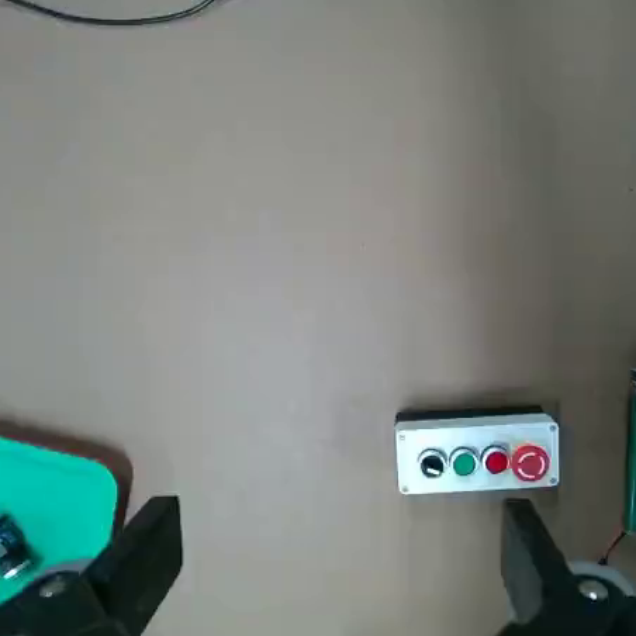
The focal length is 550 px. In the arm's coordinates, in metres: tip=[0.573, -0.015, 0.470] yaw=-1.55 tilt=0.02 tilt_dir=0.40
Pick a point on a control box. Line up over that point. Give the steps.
Control box: pixel (450, 452)
Where the gripper would land: (376, 329)
Offset right in the picture ≈ 0.078 m
Offset up in the picture ≈ -0.124 m
Picture right, in the arm's axes = (cos(yaw), sin(yaw)) = (cos(-1.55), sin(-1.55)) = (0.021, -1.000)
Picture up, in the arm's axes = (-sin(yaw), cos(yaw)) = (1.000, 0.021)
Move = offset right * picture right + offset up * picture up = 0.078 * (0.021, -1.000) + (-0.124) * (1.000, 0.021) = (-0.122, -0.081) m
New position = tip + move = (0.573, -0.015) + (-0.122, -0.081) = (0.451, -0.096) m
Distance to move = sqrt((-0.122)^2 + (-0.081)^2) = 0.146 m
Lined up to begin with (within 0.02 m)? 0.146 >= 0.02, so no
